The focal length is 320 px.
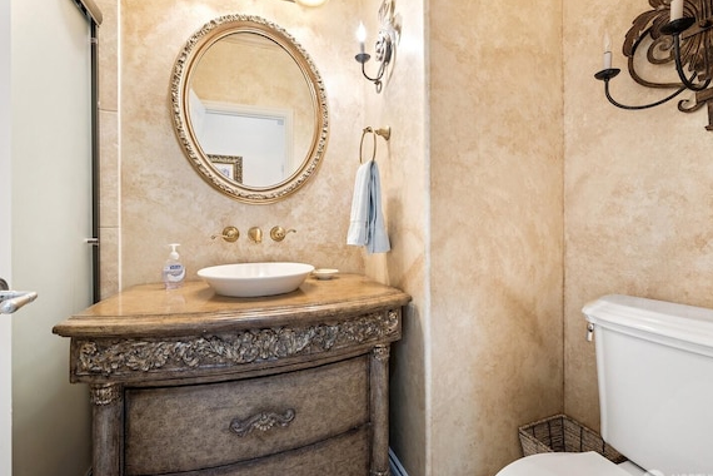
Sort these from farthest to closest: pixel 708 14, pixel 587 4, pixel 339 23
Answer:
pixel 339 23 > pixel 587 4 > pixel 708 14

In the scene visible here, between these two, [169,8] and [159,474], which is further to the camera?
[169,8]

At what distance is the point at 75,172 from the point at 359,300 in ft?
3.85

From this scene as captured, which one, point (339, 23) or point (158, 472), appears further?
point (339, 23)

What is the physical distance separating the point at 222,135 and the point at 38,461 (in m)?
1.32

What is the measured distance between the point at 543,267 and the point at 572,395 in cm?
58

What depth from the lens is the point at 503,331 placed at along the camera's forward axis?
1.29 m

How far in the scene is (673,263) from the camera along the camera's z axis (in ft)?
3.44

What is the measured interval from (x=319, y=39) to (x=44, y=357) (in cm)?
176

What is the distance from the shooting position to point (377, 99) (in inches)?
60.5

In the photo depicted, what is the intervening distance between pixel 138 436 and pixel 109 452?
0.22 ft

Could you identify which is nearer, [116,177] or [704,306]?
[704,306]

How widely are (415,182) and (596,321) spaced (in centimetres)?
73

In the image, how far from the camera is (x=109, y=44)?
4.25 feet

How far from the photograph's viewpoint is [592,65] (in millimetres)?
1256

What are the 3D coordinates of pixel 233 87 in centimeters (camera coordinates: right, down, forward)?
(-58, -71, 148)

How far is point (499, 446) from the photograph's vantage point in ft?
4.26

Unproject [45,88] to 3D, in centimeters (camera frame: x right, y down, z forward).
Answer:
(-101, -49, 102)

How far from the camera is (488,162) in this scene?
1.24 meters

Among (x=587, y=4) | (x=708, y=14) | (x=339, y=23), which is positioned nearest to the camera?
(x=708, y=14)

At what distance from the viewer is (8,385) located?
0.62 m

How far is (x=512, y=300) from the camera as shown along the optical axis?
1300 mm

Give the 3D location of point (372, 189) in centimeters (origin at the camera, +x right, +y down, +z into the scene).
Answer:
(7, -21, 134)
